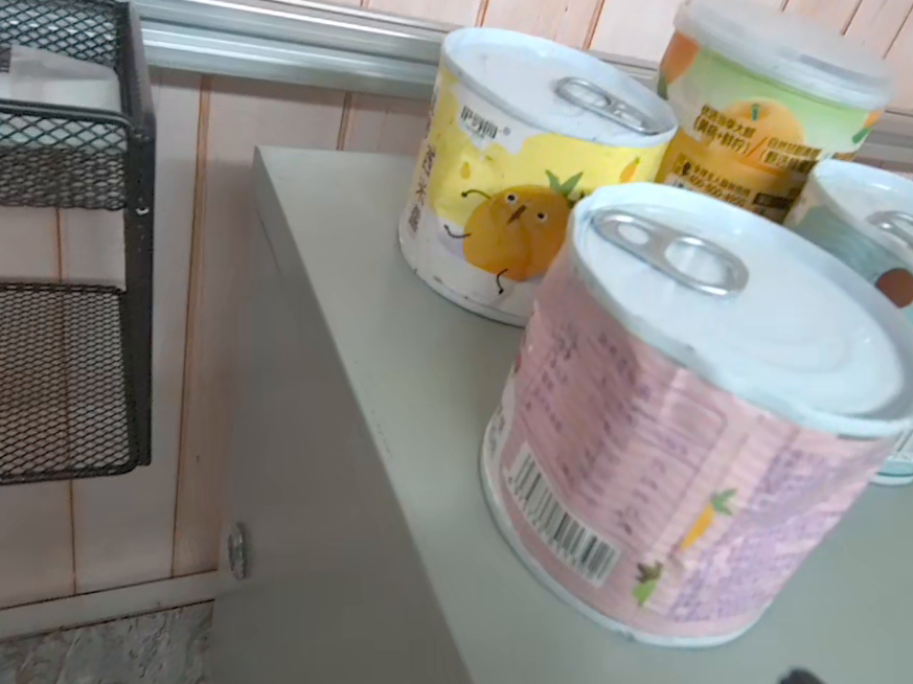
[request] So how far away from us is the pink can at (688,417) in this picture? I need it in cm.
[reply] The depth is 12.0 cm.
